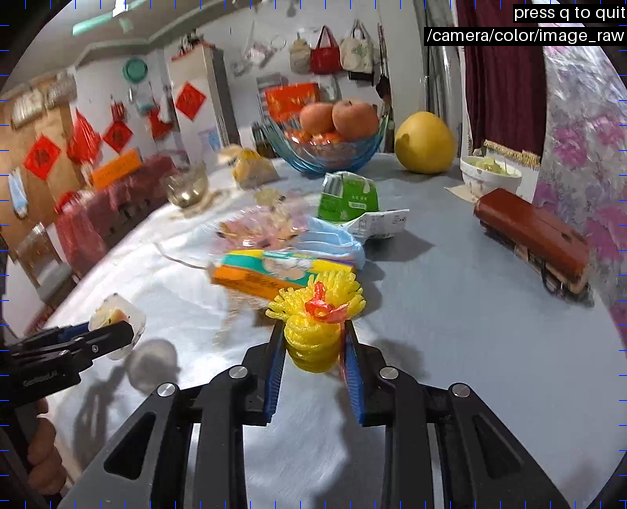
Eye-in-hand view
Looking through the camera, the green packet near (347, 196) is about 10.6 inches away.
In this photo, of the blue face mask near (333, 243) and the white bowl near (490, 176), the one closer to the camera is the blue face mask.
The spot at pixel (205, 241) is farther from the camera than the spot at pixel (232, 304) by 4.0 inches.
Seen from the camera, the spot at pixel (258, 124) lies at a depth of 79.7 inches.
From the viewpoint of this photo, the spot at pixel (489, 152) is 26.7 inches away.
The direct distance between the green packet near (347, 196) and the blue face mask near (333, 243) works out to 3.5 inches.
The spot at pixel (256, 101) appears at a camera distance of 78.1 inches.
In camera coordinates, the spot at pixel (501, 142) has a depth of 22.5 inches.
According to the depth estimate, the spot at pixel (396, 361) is 5.7 inches from the camera.
